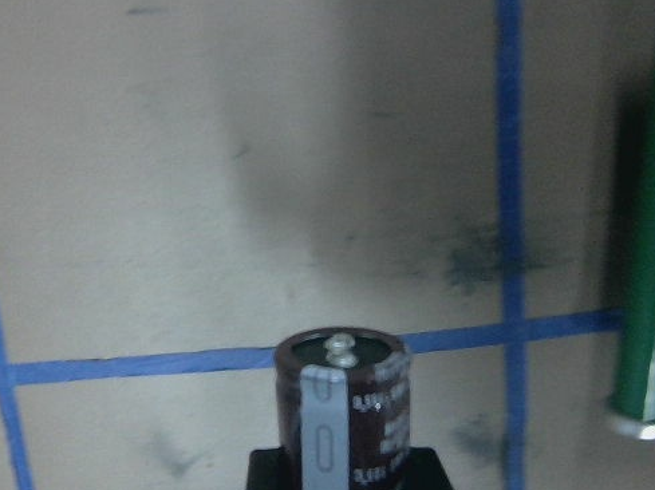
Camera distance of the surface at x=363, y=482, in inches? The camera is 5.6 in from the surface at x=363, y=482.
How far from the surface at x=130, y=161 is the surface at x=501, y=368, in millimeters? About 192 mm, straight-line.
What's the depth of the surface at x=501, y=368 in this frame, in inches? About 11.4 in from the camera.
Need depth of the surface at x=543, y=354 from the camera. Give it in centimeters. 28.7 cm, roughly.
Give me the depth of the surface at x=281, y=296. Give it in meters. 0.282 m from the camera.
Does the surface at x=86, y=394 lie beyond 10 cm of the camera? Yes
